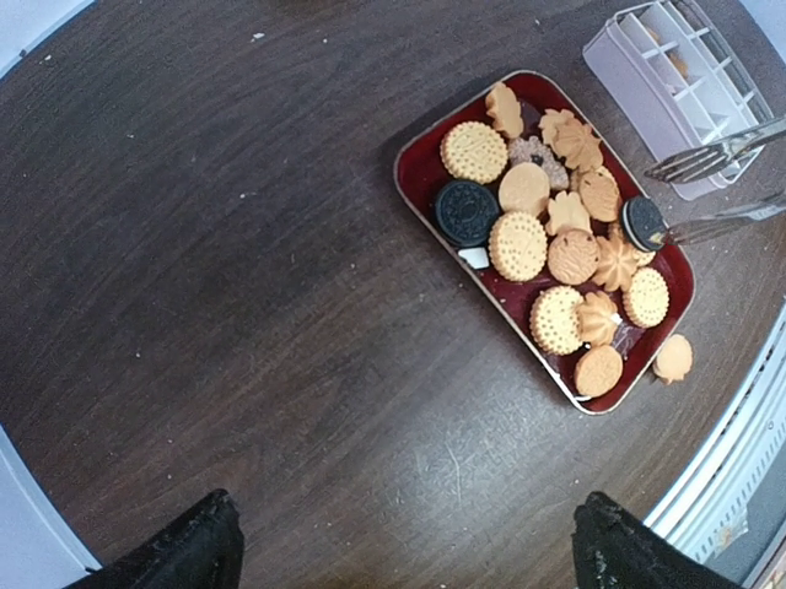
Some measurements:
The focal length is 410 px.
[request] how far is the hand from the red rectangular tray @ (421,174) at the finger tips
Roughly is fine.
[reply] 24 centimeters
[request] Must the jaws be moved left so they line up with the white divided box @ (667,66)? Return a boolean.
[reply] False
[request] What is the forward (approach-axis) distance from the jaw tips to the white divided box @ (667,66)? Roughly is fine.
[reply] 28 centimeters
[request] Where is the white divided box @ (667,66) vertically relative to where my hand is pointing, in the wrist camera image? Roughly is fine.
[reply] 17 centimeters up
